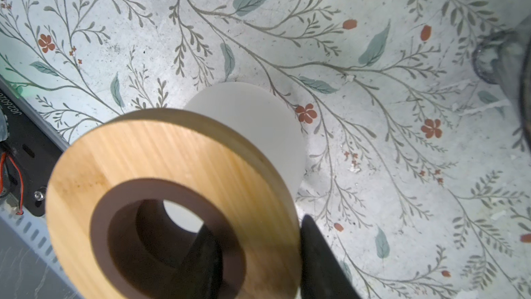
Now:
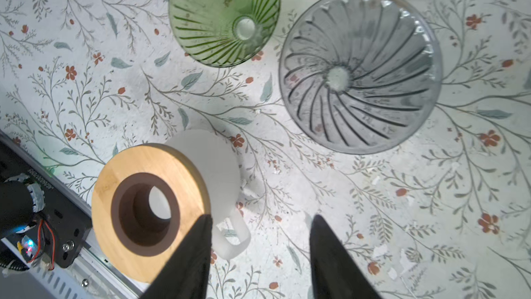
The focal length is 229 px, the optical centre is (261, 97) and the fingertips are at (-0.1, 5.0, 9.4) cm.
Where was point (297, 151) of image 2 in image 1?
[394, 149]
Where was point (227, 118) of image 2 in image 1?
[298, 76]
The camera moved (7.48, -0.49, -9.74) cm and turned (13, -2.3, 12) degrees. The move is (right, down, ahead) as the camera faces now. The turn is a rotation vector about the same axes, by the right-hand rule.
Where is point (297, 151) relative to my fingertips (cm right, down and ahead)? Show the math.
Same point in image 1: (394, 149)
Lens distortion: small
With the camera's turn undone = (394, 149) rotated by (-13, 2.3, -12) degrees = (431, 176)
Disparity in x = 431 - 297 = 134 px
Pixels from centre = 431 - 261 = 170 px
Depth = (focal length · move right - pixels from centre · move ahead) / disparity = (229 · 7.48 - 170 · (-9.74)) / 134 = (1712.92 - (-1655.8)) / 134 = 3368.72 / 134 = 25.1 cm
Right of the camera ≈ 3.9 cm
Down from the camera ≈ 5.5 cm
From the fingertips = (right, down, depth) - fingertips = (3.9, 5.5, 25.1) - (-0.1, 5.0, 9.4) = (4.0, 0.5, 15.7) cm
Would the fingertips close on that exact spot? no
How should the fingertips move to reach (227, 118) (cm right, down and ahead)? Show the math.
Same point in image 1: (298, 76)
Lens distortion: small
With the camera's turn undone = (298, 76) rotated by (-13, 2.3, -12) degrees = (308, 120)
Disparity in x = 308 - 227 = 81 px
Pixels from centre = 308 - 261 = 47 px
Depth = (focal length · move right - pixels from centre · move ahead) / disparity = (229 · 7.48 - 47 · (-9.74)) / 81 = (1712.92 - (-457.78)) / 81 = 2170.7 / 81 = 26.8 cm
Right of the camera ≈ -4.0 cm
Down from the camera ≈ 2.2 cm
From the fingertips = (right, down, depth) - fingertips = (-4.0, 2.2, 26.8) - (-0.1, 5.0, 9.4) = (-3.9, -2.8, 17.4) cm
Would the fingertips close on that exact spot? no
